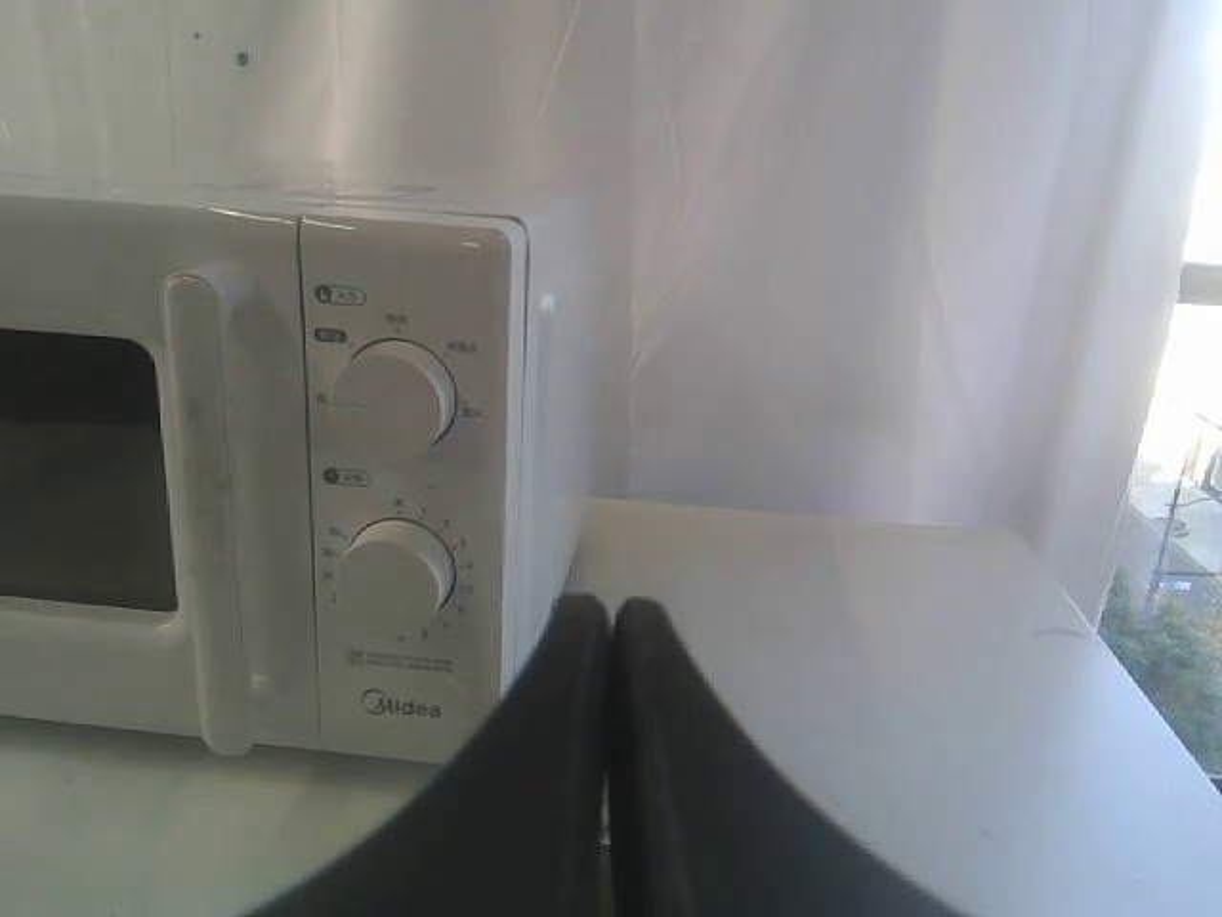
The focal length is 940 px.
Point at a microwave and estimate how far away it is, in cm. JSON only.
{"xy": [294, 425], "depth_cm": 36.8}
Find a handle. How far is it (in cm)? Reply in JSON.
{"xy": [201, 300], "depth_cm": 33.7}
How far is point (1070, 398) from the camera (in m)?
0.719
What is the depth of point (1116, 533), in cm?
72.4
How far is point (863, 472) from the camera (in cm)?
76.1
